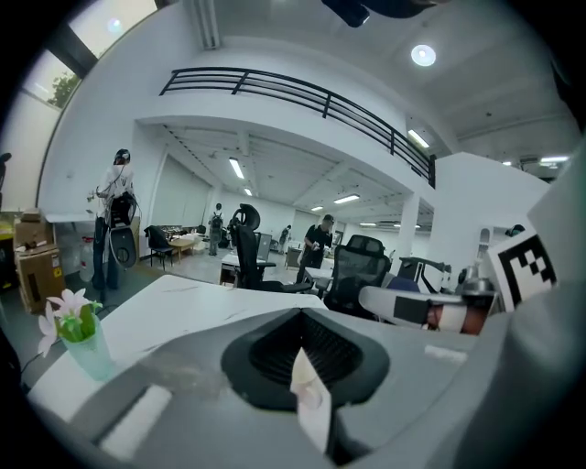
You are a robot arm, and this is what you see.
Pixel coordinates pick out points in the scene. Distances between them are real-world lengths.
Question: Next, the distance between the point at column 285, row 266 and the point at column 211, row 312. No need to be exact.
Answer: It's about 4.3 m.

Question: Find the depth of the point at column 358, row 153. No need to be exact.
Answer: I'd estimate 1.8 m.

Question: The white marbled table at pixel column 184, row 303 is how far from the point at column 205, row 153? No need to be exact. Write "none" for anything that's not in the picture.
Answer: Around 4.1 m, point to point.

